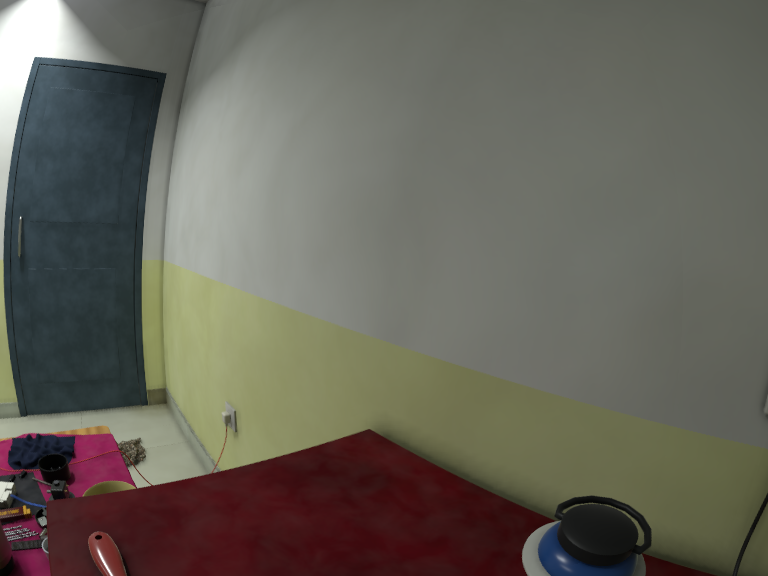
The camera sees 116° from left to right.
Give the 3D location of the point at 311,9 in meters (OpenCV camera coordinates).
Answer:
(-0.195, -0.750, 0.822)

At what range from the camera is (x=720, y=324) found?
0.279m

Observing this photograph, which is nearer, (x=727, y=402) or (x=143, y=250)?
(x=727, y=402)

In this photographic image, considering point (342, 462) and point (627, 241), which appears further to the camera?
point (342, 462)

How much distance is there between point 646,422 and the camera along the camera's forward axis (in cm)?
33.4

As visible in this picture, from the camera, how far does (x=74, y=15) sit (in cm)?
125.3

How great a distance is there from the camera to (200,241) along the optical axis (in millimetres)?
1393

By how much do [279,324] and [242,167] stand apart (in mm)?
528

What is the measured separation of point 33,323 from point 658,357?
2.473 metres

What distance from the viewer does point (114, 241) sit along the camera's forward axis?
1751 mm

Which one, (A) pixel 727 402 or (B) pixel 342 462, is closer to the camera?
(A) pixel 727 402

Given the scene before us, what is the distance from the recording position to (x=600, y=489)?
36.5cm

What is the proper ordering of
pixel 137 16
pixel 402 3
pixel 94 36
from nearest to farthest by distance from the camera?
pixel 402 3 < pixel 94 36 < pixel 137 16

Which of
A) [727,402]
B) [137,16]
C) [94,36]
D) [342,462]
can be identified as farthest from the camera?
[137,16]

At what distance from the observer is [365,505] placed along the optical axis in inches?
16.61

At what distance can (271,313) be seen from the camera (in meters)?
0.930

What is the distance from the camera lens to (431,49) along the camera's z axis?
0.544 meters

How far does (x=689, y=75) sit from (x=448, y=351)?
1.591ft

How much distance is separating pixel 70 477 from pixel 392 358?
3.246 feet

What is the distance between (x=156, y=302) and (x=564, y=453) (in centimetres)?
222.4

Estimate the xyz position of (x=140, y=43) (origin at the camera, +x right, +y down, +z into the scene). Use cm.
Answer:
(-143.9, -144.5, 159.7)

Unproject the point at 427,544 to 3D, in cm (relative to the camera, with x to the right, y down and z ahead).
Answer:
(4.8, 28.5, 35.5)

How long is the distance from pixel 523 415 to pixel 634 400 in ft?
0.485
